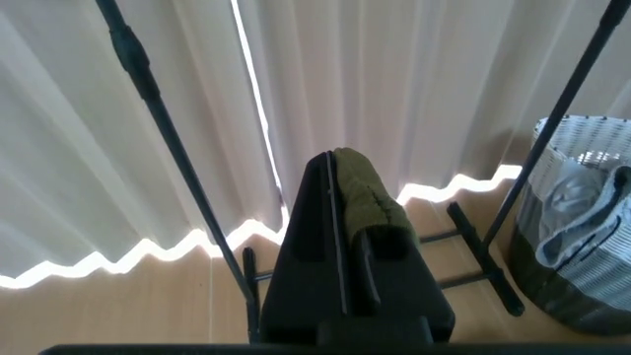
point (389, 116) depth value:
87.4 cm
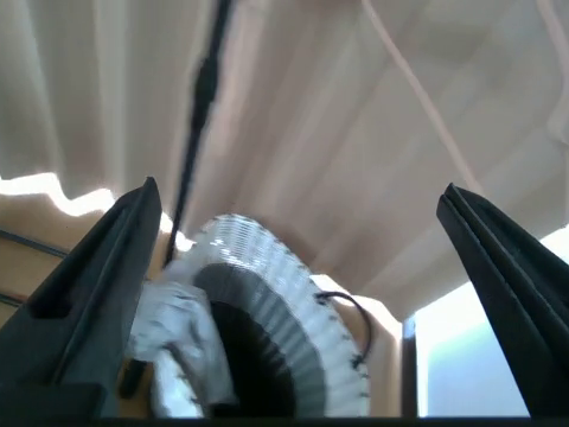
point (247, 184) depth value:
100.3 cm
